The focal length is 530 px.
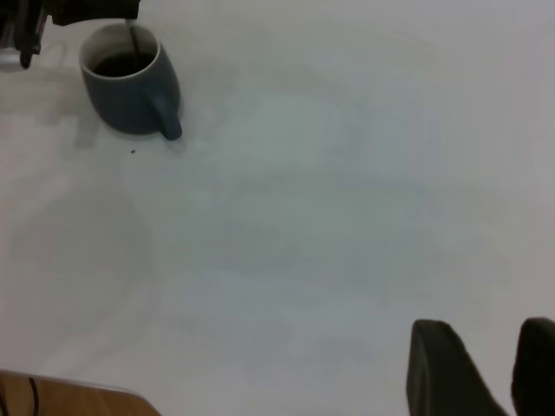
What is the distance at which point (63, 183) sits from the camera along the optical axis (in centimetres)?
55.5

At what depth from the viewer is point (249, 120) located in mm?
602

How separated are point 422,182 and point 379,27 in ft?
0.782

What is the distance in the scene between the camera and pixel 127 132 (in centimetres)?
58.1

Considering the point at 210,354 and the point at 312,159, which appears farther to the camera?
the point at 312,159

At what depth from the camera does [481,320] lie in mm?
490

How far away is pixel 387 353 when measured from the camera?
18.61 inches

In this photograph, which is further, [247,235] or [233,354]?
[247,235]

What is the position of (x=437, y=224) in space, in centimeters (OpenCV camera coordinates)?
(16.8, 1.2, 53.9)

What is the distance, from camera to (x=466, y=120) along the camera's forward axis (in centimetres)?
60.8

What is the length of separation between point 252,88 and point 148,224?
0.210 meters

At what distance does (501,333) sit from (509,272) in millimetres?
64

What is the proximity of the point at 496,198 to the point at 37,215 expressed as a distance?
47.1 cm

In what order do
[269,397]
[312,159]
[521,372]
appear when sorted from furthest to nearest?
[312,159], [269,397], [521,372]

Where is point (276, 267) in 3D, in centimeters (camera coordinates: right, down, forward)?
(0.3, 5.3, 51.2)

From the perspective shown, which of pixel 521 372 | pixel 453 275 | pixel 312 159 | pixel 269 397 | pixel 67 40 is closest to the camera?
pixel 521 372

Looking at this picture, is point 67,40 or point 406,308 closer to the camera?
point 406,308

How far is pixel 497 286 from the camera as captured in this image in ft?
1.663

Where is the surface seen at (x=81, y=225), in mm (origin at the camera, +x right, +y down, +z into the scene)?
(-191, 13, 530)

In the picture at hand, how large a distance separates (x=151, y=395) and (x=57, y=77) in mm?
392

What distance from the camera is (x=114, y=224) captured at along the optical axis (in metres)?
0.532

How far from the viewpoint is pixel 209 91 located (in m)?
0.622

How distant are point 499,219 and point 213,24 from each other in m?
0.417
